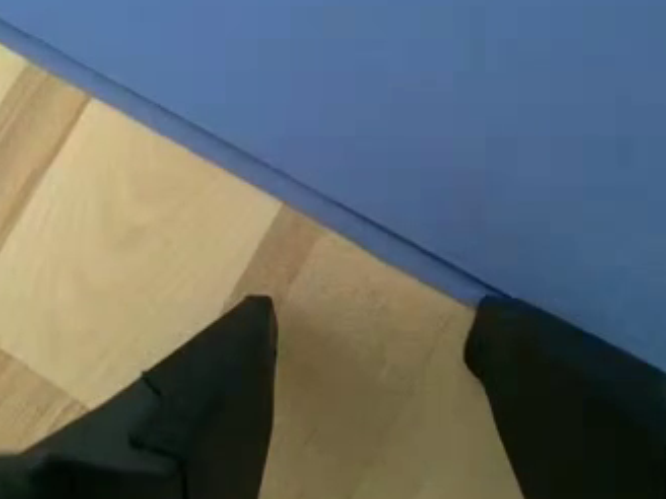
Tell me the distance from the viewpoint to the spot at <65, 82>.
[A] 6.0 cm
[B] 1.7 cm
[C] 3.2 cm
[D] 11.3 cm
[D] 11.3 cm
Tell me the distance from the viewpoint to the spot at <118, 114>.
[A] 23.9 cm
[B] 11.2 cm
[B] 11.2 cm
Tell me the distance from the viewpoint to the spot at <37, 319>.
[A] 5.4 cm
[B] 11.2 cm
[B] 11.2 cm
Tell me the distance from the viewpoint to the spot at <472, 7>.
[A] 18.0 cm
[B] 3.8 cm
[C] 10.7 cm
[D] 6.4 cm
[C] 10.7 cm
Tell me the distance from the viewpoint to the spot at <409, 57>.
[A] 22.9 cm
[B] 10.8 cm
[B] 10.8 cm
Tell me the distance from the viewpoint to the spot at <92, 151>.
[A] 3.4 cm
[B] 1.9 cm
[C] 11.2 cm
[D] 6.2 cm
[C] 11.2 cm
